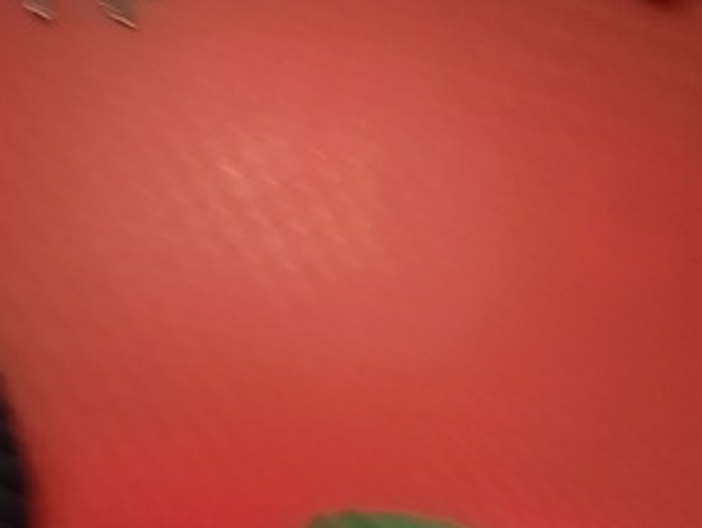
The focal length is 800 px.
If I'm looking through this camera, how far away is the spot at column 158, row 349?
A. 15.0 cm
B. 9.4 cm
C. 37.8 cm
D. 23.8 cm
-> D
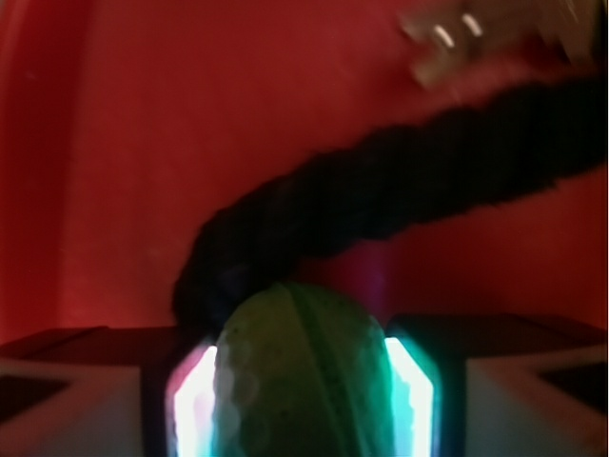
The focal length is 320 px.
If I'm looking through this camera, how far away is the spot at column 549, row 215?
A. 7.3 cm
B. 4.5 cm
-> A
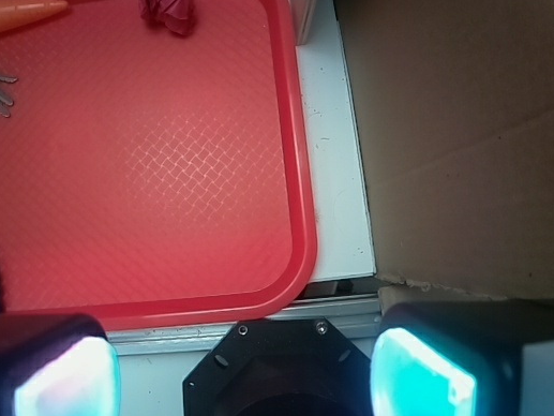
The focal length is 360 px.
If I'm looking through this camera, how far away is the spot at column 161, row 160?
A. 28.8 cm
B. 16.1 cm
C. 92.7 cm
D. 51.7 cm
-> A
